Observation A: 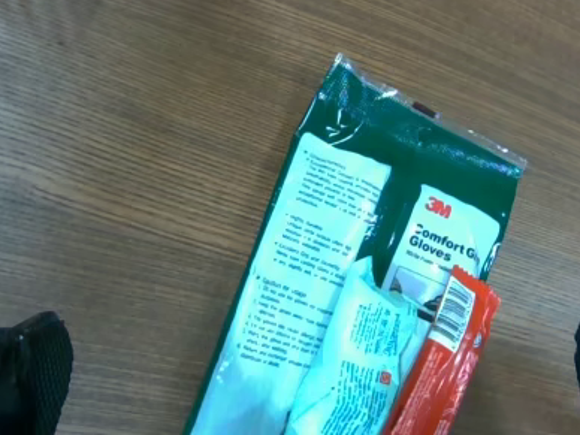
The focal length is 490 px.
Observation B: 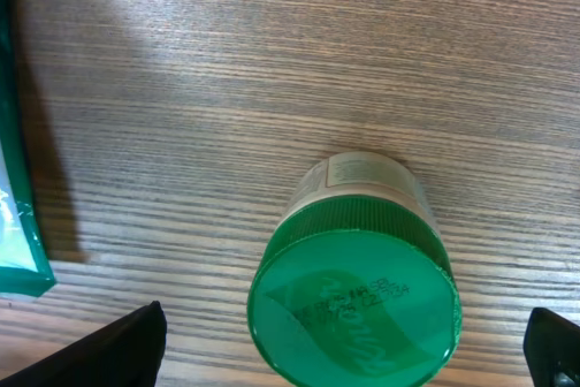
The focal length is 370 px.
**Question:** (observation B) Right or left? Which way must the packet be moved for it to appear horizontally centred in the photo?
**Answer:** right

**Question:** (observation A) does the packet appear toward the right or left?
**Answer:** right

